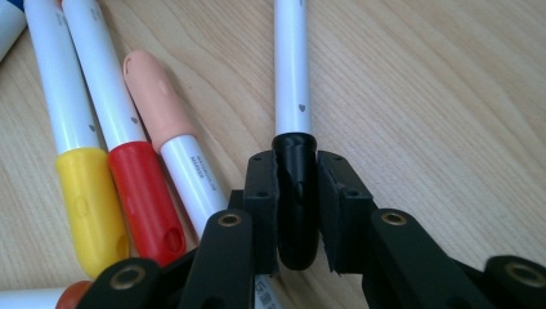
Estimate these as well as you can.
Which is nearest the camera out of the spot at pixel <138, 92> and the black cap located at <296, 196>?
The black cap located at <296, 196>.
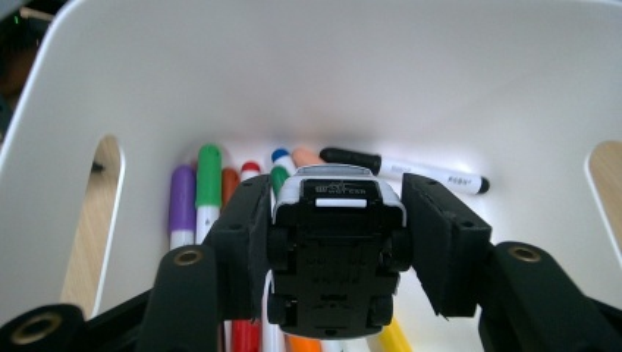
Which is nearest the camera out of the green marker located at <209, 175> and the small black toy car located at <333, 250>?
The small black toy car.
